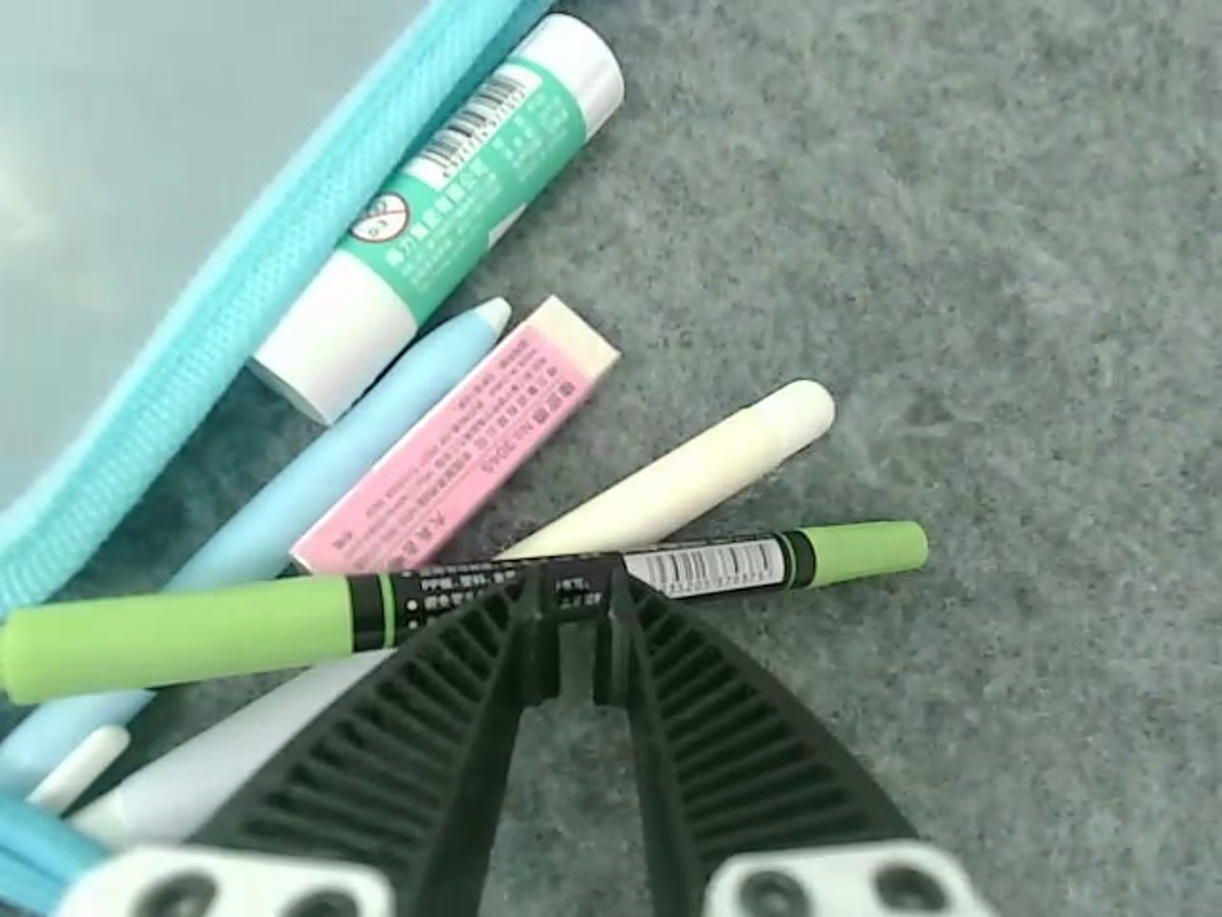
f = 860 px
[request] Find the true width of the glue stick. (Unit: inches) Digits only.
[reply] 0.7
